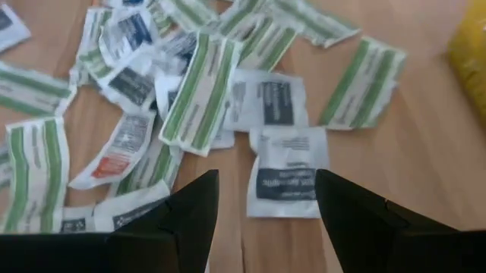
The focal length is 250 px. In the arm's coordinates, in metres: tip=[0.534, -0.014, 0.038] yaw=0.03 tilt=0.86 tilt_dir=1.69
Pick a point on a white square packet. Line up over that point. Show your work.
White square packet: at (287, 180)
Where the gripper would land: (272, 197)
Offset right in the image ≈ 0.009 m
Offset up in the image ≈ 0.011 m
Image right, in the arm's axes = (cos(yaw), sin(yaw)) = (cos(0.03), sin(0.03)) = (1.000, 0.030)
Image up, in the arm's axes = (-sin(yaw), cos(yaw)) = (-0.030, 1.000)
Move = offset right · image right + offset up · image up = 0.009 · (1.000, 0.030) + 0.011 · (-0.030, 1.000) = (0.009, 0.011) m
Goal = tip + move = (0.534, -0.014) + (0.009, 0.011) = (0.543, -0.003) m
Distance to move = √(0.009² + 0.011²) = 0.014 m
Already lined up (within 0.02 m)? 0.014 < 0.02, so yes
